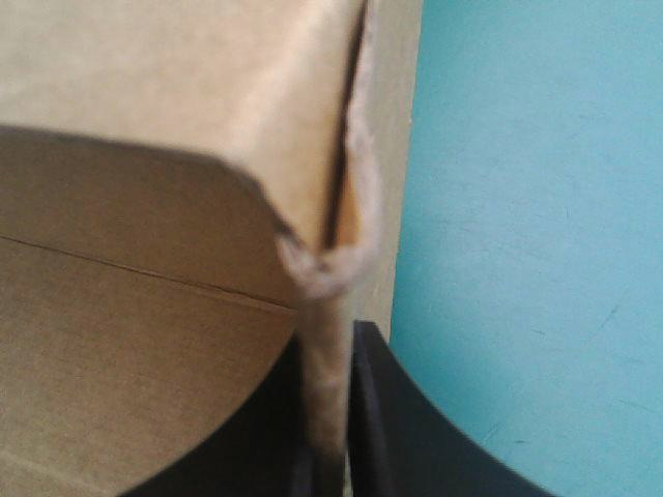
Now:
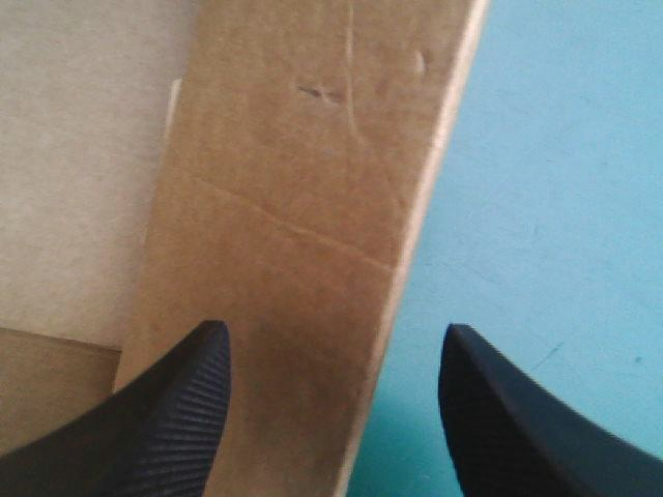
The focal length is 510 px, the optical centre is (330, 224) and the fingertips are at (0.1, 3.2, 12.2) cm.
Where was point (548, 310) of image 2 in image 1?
[597, 277]
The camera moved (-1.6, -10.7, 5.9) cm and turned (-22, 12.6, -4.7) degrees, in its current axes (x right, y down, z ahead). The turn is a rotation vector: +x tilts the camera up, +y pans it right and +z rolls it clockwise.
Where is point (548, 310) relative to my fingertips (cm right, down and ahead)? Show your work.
In image 1: (597, 277)
Lens distortion: small
Without the rotation = (597, 277) rotated by (22, -12.6, 4.7) degrees = (474, 97)
Parallax in y = 97 - 310 = -213 px
Pixels from centre = 97 - 224 = -127 px
Depth = (focal length * move down - pixels from centre * move ahead) / parallax = (510 * (-10.7) - (-127) * 5.9) / (-213) = (-5457 - (-749.3)) / (-213) = -4707.7 / (-213) = 22.1 cm
Right of the camera = (x - centre x) * depth / focal length = (548 - 330) * 22.1 / 510 = 9.4 cm
Down from the camera = (y - centre y) * depth / focal length = (310 - 224) * 22.1 / 510 = 3.7 cm
Offset = (right, down, depth) - fingertips = (9.4, 3.7, 22.1) - (0.1, 3.2, 12.2) = (9.3, 0.5, 9.9) cm
Would the fingertips close on that exact spot? no
